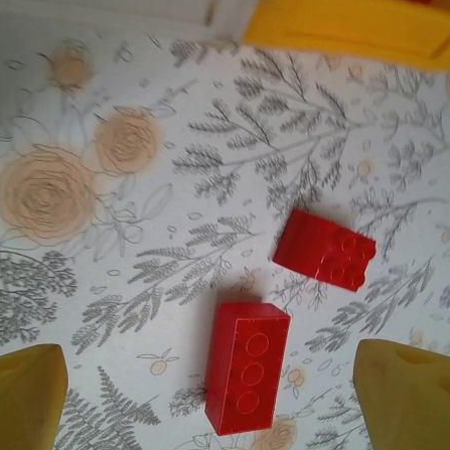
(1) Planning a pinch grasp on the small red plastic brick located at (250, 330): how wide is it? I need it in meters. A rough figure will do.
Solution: Around 0.04 meters.
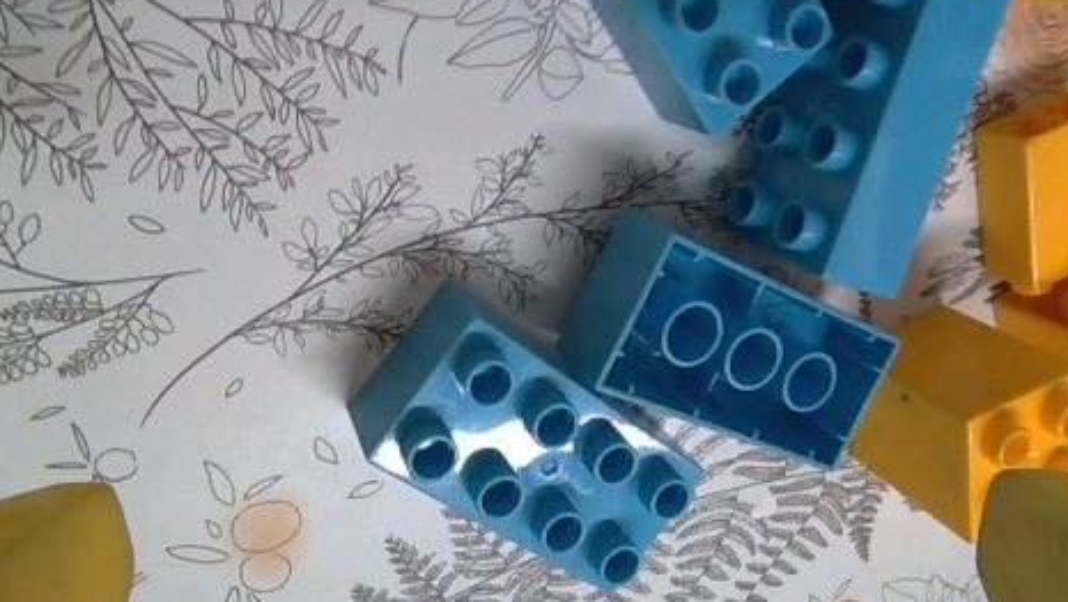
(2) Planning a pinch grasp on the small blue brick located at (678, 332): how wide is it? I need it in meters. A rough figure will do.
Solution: Around 0.03 meters.
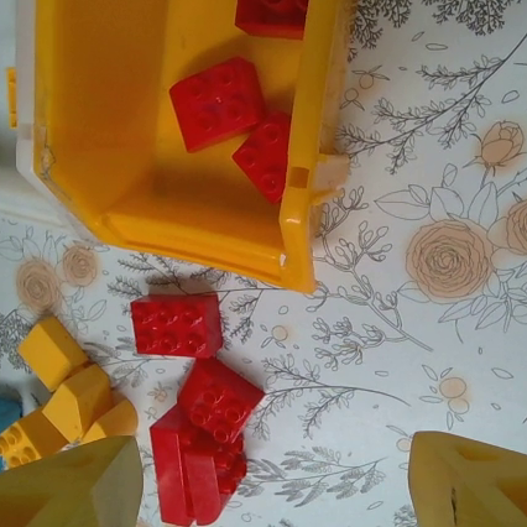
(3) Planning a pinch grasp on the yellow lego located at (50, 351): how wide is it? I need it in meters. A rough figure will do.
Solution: Around 0.03 meters.
